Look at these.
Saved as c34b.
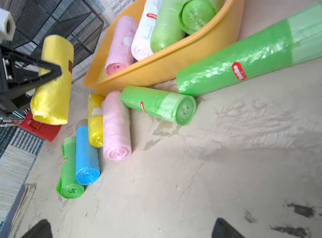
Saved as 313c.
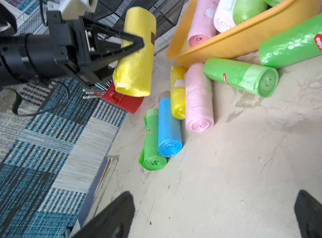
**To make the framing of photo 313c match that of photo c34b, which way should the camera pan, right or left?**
right

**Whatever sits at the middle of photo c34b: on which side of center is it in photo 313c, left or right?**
right

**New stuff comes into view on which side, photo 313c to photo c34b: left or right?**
right

